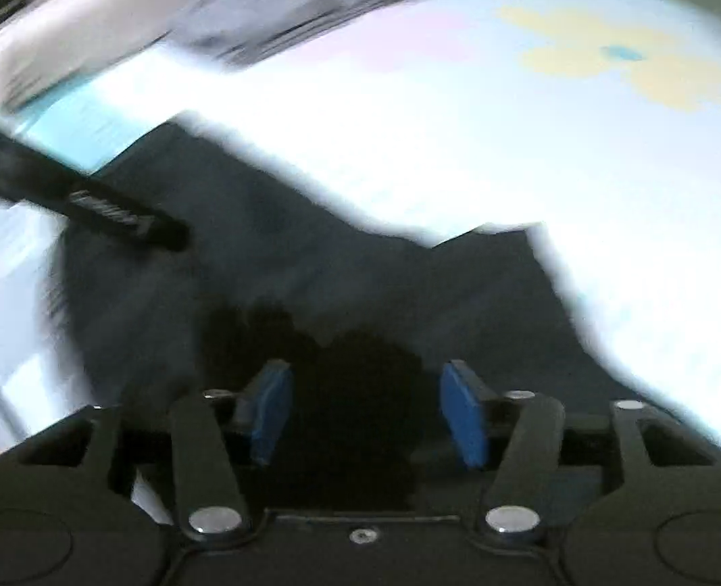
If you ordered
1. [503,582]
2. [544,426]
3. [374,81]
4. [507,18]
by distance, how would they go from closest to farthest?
1. [503,582]
2. [544,426]
3. [374,81]
4. [507,18]

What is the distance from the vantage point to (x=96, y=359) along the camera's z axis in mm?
278

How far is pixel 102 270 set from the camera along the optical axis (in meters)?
0.33

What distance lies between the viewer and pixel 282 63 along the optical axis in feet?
1.75

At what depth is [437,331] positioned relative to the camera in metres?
0.27

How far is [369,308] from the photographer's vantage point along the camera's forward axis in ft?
0.95

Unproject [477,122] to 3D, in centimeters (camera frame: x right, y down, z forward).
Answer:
(10.2, -14.7, 42.0)

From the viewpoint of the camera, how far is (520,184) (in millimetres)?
360

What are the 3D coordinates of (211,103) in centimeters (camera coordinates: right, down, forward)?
(-15.2, -19.0, 48.0)

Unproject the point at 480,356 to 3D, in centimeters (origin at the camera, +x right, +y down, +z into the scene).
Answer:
(6.1, 3.3, 25.7)

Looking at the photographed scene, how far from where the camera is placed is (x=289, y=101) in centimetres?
46.9

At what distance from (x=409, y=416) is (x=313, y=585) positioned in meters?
0.20

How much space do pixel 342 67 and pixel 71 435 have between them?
51.0 centimetres

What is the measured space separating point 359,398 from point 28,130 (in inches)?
20.51

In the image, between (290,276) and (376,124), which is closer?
(290,276)

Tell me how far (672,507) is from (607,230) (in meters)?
0.30

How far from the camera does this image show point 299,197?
36.4 cm

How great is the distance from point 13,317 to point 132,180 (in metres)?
0.15

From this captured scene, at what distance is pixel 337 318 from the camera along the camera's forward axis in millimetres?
287

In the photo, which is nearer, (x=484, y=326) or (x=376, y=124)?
(x=484, y=326)

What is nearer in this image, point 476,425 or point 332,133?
point 476,425

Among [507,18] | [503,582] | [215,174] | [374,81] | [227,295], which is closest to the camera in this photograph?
[503,582]

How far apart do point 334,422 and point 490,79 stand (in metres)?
0.39
